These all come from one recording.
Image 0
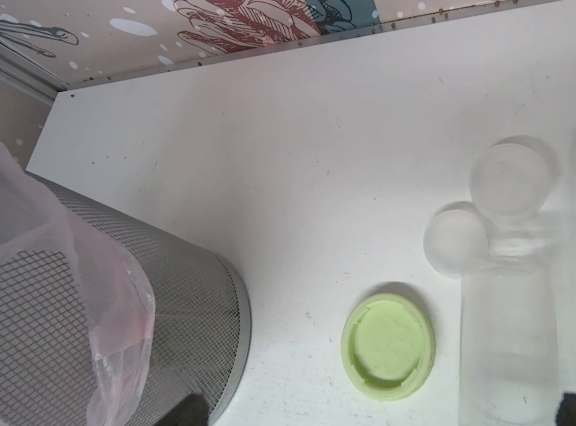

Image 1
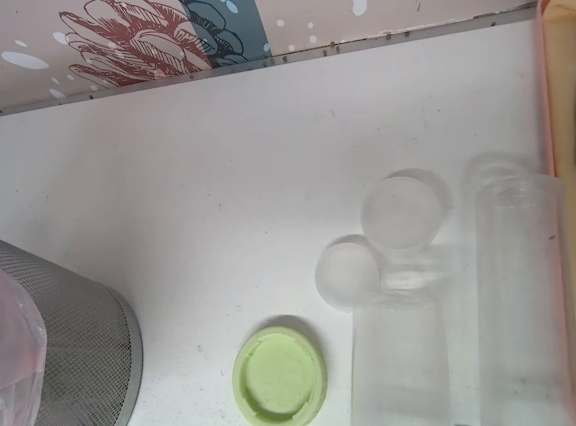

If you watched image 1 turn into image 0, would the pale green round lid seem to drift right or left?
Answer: right
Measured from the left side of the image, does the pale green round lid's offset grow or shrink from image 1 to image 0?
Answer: grow
